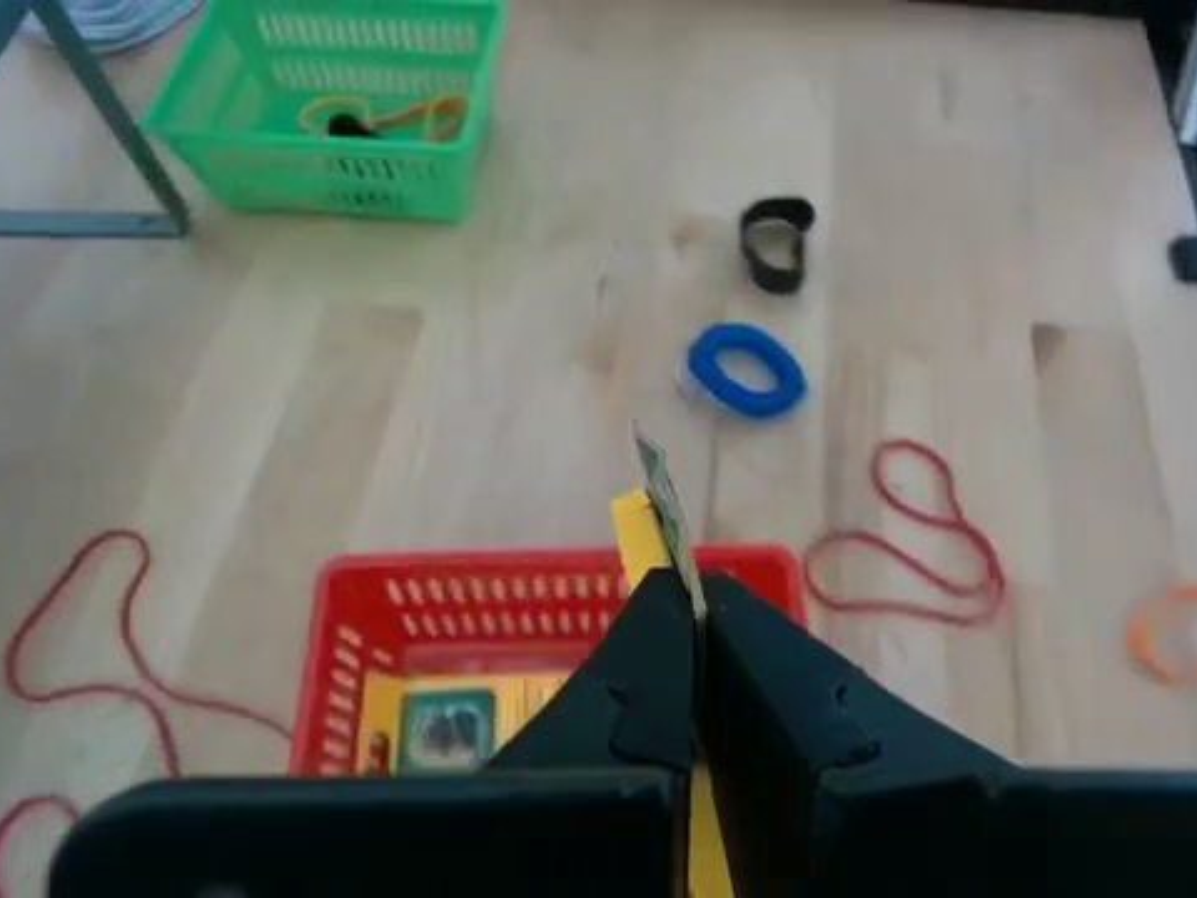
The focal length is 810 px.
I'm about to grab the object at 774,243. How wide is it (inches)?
1.2
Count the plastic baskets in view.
Two baskets
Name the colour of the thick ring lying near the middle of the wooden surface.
The ring is blue.
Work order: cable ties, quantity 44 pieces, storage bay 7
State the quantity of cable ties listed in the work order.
44 pieces
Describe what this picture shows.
A dark gripper holds a thin item above a pale wooden surface with two plastic baskets, some cords and several loops scattered around.
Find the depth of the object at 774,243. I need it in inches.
15.7
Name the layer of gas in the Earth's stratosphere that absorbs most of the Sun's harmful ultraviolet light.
The ozone layer
